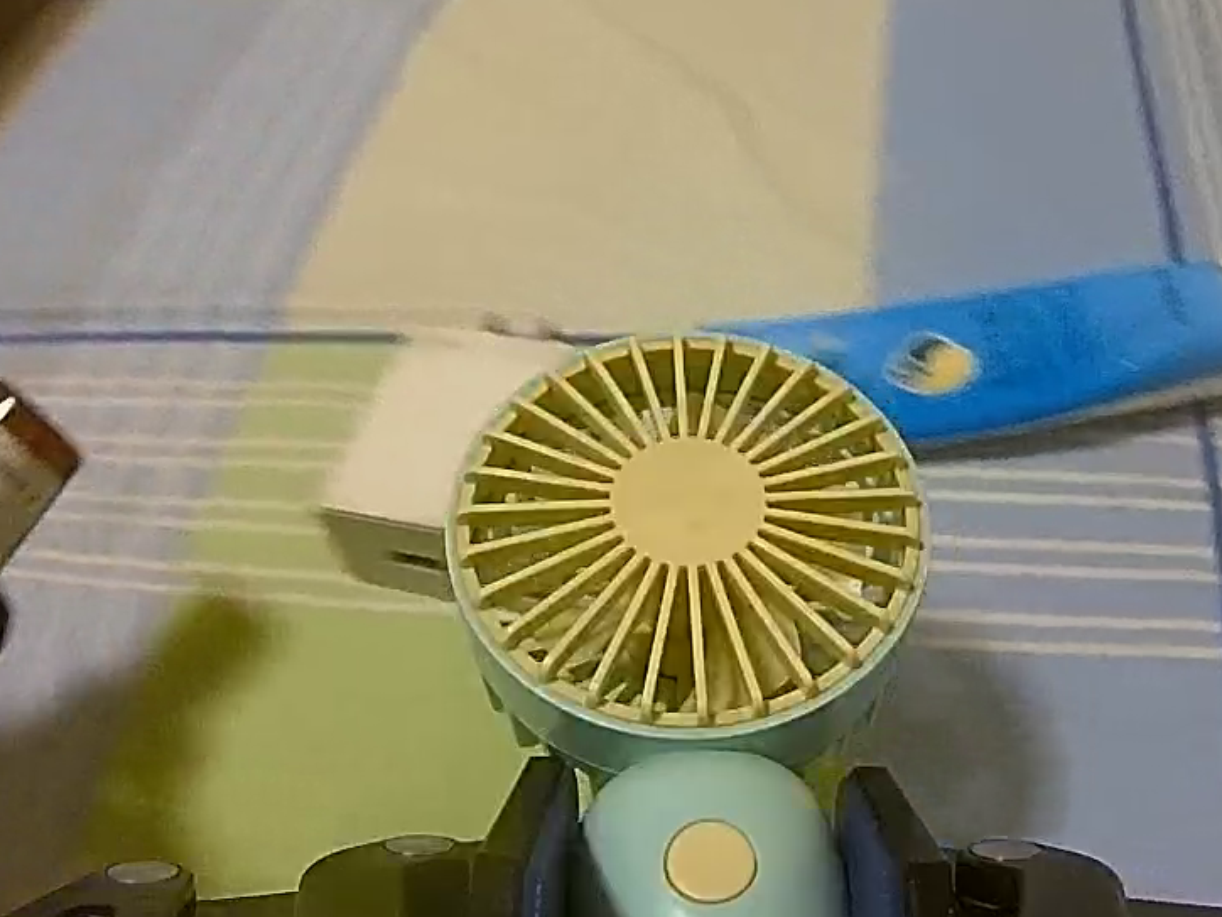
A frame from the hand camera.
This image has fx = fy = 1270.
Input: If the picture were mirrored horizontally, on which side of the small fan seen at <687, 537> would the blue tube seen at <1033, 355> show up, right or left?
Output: left
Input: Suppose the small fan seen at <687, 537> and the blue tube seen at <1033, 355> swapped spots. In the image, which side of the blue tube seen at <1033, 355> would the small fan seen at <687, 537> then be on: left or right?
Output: right
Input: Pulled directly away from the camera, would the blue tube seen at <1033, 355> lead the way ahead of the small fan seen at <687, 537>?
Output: yes
